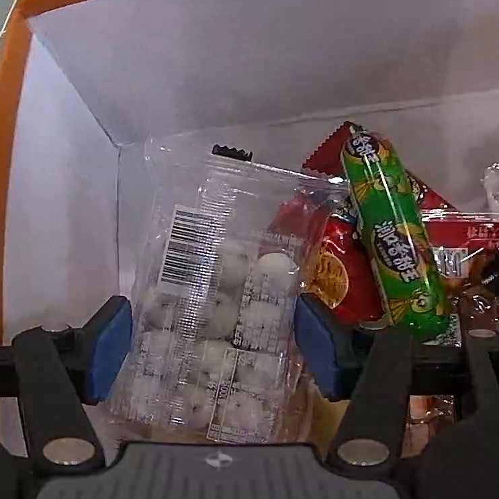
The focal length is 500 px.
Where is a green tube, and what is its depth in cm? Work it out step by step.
Pixel: (389, 215)
Edges: (360, 239), (423, 225)
Span in pixels = √((423 − 360)² + (239 − 225)²) = 65 px
Actual span ≈ 2.4 cm
Distance = focal length × actual span / span in pixels = 500 × 2.4 / 65 = 18.5 cm
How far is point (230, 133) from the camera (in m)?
0.253
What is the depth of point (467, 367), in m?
0.079
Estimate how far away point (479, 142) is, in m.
0.228
